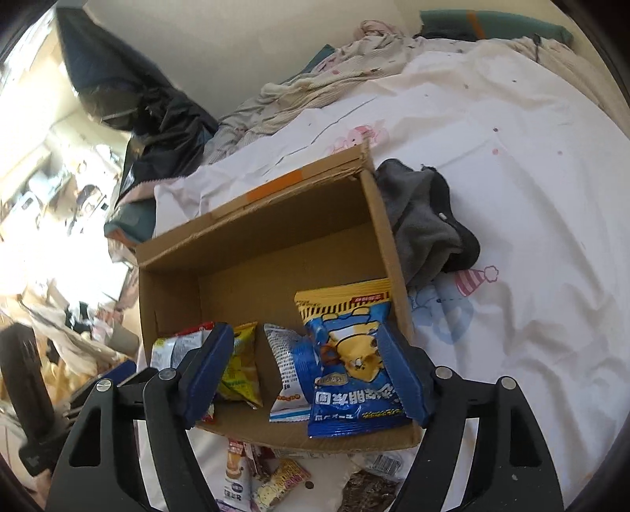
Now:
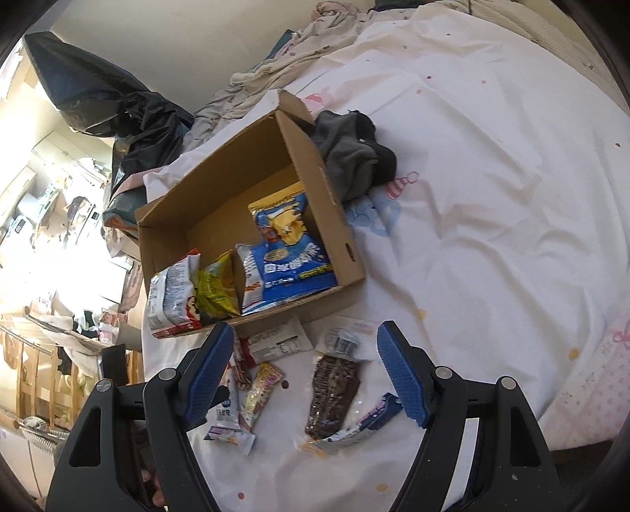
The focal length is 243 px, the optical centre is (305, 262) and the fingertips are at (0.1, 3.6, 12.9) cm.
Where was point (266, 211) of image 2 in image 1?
[326, 322]
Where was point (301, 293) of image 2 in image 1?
[358, 429]
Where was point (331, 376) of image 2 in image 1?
[366, 490]
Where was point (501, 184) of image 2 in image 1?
[578, 299]
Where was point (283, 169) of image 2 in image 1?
[340, 233]
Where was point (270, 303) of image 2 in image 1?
[315, 434]
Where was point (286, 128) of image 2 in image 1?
[378, 205]
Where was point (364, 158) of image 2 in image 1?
[445, 244]
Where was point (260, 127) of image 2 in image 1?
[333, 188]
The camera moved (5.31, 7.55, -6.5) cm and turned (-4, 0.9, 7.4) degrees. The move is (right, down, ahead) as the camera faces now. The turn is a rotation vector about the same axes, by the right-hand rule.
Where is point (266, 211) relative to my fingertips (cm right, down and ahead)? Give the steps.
Match in image 1: (326, 322)
Lens distortion: small
With the camera's turn undone = (326, 322) rotated by (4, -0.9, -7.4) degrees = (328, 301)
Parallax in y = 301 - 211 = 90 px
Pixels from centre = 301 - 262 = 39 px
Depth = (focal length * move down - pixels from centre * move ahead) / parallax = (243 * 7.55 - 39 * (-6.5)) / 90 = (1834.65 - (-253.5)) / 90 = 2088.15 / 90 = 23.2 cm
Right of the camera = (x - centre x) * depth / focal length = (266 - 305) * 23.2 / 243 = -3.7 cm
Down from the camera = (y - centre y) * depth / focal length = (211 - 262) * 23.2 / 243 = -4.9 cm
From the fingertips = (right, down, depth) - fingertips = (-3.7, -4.9, 23.2) - (0.1, 3.6, 12.9) = (-3.8, -8.5, 10.3) cm
If I closed now, would that point be between the fingertips? no
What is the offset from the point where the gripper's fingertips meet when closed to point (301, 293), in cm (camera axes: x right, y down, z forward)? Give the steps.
Match in image 1: (358, 429)
Lens distortion: too large to triangulate
Depth by eye ≈ 20.7 cm
Right of the camera = (x - centre x) * depth / focal length = (301 - 305) * 20.7 / 243 = -0.3 cm
Down from the camera = (y - centre y) * depth / focal length = (293 - 262) * 20.7 / 243 = 2.6 cm
From the fingertips = (right, down, depth) - fingertips = (-0.3, 2.6, 20.7) - (0.1, 3.6, 12.9) = (-0.4, -1.0, 7.8) cm
If I closed now, would that point be between the fingertips? no
